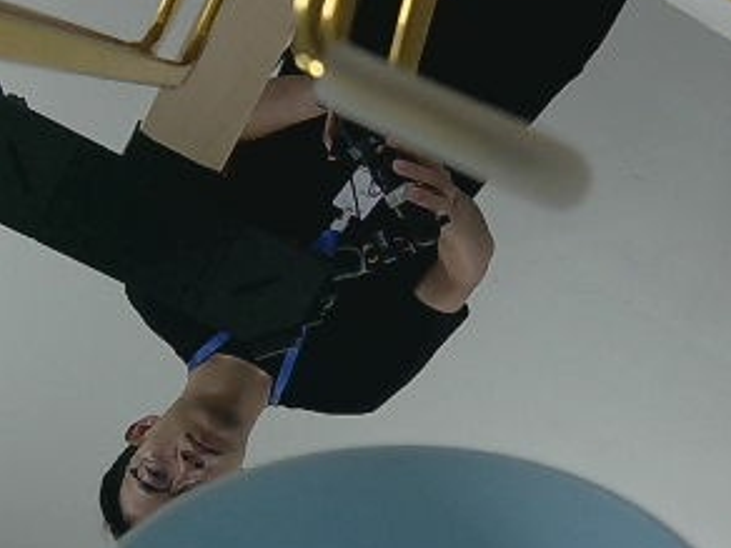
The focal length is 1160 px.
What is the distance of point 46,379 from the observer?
2.62m

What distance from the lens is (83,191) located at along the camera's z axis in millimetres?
1186

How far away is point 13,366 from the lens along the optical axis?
261.0cm

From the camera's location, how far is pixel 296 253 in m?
1.25

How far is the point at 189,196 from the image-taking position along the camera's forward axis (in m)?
1.21

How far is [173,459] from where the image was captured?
5.682ft

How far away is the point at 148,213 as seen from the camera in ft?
3.95

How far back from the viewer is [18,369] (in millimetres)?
2613

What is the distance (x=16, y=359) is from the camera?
2606 millimetres
